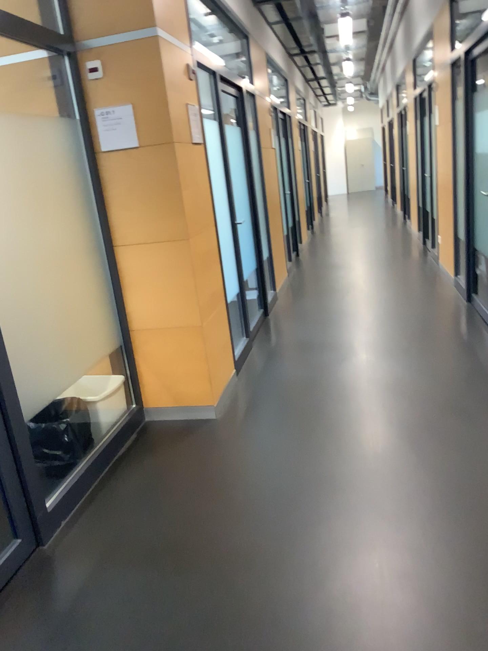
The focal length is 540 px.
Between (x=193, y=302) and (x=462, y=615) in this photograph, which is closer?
(x=462, y=615)

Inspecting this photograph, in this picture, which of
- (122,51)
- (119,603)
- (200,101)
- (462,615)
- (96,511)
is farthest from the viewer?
(200,101)

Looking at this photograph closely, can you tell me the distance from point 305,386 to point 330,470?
3.39 ft

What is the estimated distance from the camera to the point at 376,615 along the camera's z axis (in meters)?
1.72

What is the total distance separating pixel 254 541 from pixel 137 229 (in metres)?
1.73

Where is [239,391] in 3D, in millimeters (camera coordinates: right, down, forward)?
(-40, 449, 3564)

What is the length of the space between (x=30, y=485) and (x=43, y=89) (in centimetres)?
201

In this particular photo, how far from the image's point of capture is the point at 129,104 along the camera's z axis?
278 centimetres

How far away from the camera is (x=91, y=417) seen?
301 centimetres

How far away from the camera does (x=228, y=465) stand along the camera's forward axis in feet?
8.87

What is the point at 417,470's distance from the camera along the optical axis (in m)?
2.46

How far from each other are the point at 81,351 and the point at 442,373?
7.27 ft

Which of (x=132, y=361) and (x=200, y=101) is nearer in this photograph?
(x=132, y=361)

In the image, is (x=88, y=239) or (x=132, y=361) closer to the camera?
(x=88, y=239)

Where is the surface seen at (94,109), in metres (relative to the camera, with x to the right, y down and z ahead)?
(-0.79, -1.12, 2.83)

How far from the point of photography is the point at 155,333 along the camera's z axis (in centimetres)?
313

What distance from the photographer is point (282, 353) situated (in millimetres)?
4184

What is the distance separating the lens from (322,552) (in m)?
2.03

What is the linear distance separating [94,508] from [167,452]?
1.77 feet

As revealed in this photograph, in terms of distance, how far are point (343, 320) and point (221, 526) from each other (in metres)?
2.86

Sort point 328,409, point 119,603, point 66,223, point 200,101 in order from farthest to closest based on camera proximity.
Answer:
point 200,101 > point 328,409 > point 66,223 > point 119,603

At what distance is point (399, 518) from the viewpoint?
216 centimetres

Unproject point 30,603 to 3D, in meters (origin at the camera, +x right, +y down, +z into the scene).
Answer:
(-0.77, 1.00, 1.95)
